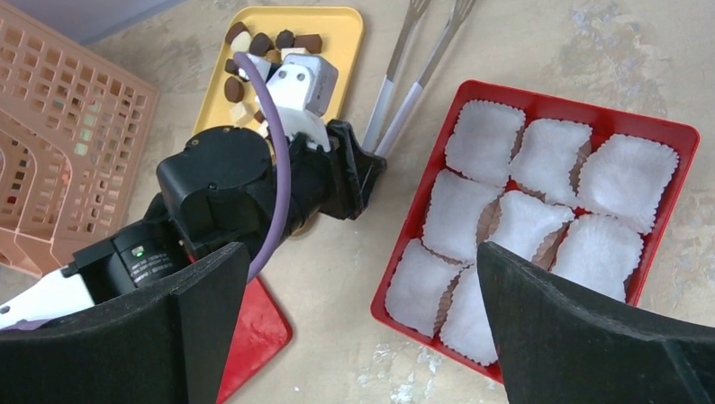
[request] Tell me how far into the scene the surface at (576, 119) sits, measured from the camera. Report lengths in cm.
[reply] The range from the camera to the surface at (576, 119) is 36.4 centimetres.
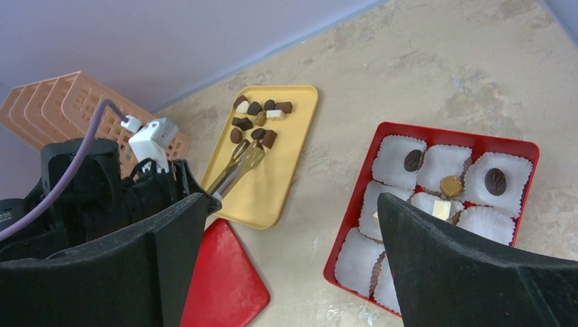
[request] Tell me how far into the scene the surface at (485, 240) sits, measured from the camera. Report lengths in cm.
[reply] The range from the camera to the surface at (485, 240) is 8.7 centimetres.
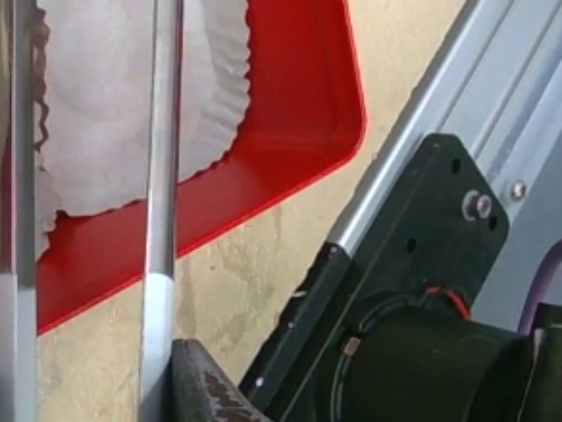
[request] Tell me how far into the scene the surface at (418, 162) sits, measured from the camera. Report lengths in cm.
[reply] The range from the camera to the surface at (418, 162) is 34.8 centimetres.
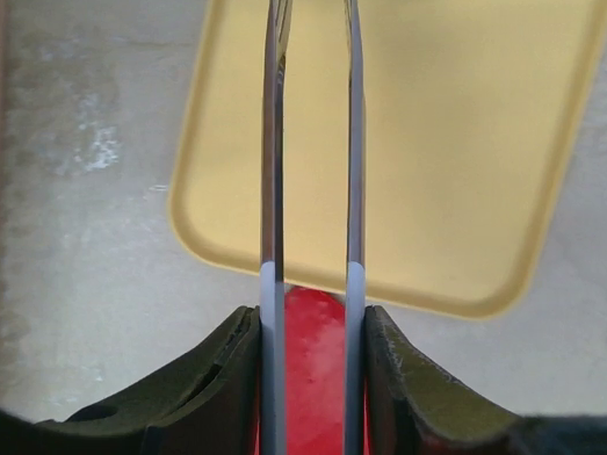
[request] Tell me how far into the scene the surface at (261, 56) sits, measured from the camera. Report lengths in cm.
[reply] The range from the camera to the surface at (261, 56) is 28.3 centimetres.
